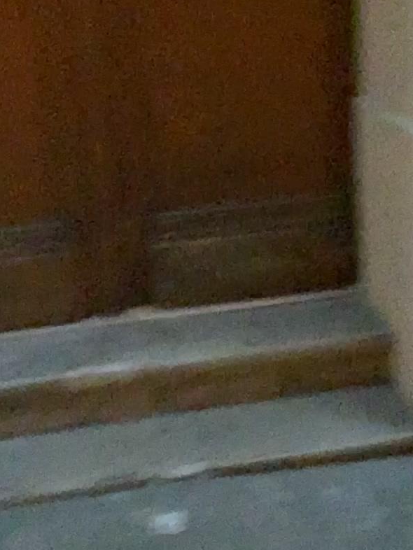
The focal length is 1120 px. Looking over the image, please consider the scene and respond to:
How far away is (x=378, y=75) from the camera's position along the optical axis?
273cm

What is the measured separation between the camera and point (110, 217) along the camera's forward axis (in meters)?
2.97

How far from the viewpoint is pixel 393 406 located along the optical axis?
282 centimetres

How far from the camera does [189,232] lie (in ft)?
9.88

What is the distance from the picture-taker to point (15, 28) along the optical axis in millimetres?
2774

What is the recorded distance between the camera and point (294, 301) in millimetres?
3056

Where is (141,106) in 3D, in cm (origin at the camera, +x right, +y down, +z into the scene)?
(-17, -44, 290)

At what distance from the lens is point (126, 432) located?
2760mm

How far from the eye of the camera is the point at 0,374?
9.19ft

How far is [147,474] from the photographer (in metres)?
2.62

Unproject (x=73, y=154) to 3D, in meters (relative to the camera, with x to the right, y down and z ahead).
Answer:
(-0.34, -0.31, 2.90)
